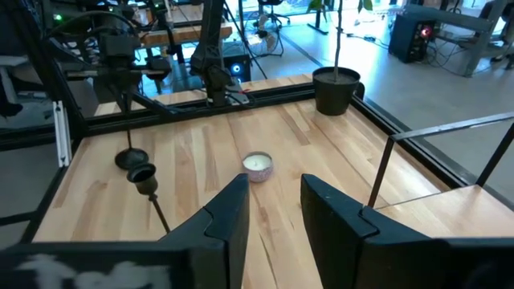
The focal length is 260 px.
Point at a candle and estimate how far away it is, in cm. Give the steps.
Location: (258, 161)
Edge pixels: (244, 166), (272, 166)
Apparent size = 272 − 244 = 28 px
Real size ≈ 5.4 cm
Distance = focal length × real size ÷ apparent size = 260 × 5.4 ÷ 28 = 50.1 cm
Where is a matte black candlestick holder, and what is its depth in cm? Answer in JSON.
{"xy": [141, 172], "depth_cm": 30.3}
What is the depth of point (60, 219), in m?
0.456
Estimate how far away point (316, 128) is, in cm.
64.9
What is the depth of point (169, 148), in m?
0.613
